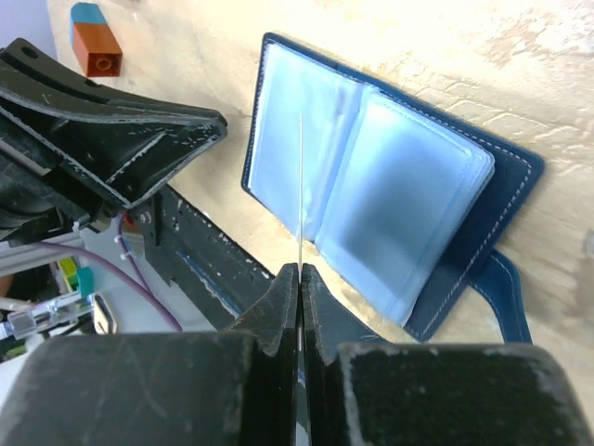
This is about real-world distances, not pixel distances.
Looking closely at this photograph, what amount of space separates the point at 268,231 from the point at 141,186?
0.09m

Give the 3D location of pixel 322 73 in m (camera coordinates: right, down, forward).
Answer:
(0.009, -0.075, 0.176)

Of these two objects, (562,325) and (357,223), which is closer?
(562,325)

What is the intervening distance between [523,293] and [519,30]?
0.320 feet

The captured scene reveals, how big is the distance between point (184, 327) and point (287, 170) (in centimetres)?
29.2

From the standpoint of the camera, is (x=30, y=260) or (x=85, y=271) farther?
(x=85, y=271)

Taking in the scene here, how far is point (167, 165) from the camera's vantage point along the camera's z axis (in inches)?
9.13

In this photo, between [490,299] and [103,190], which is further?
[103,190]

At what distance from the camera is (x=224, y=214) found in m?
0.30

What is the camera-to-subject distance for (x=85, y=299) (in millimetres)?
836

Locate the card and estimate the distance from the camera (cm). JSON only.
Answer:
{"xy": [300, 186], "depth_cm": 20.6}

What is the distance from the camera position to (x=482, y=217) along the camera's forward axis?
5.68 inches

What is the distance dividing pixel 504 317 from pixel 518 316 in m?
0.01

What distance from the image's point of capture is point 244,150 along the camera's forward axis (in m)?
0.26

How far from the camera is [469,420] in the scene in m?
0.03

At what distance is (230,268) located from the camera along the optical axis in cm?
31.4

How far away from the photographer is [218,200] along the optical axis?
0.30 m

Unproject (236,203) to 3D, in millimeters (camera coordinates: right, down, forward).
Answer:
(-53, -20, 283)

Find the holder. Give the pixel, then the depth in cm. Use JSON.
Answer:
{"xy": [390, 195], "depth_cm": 16.4}
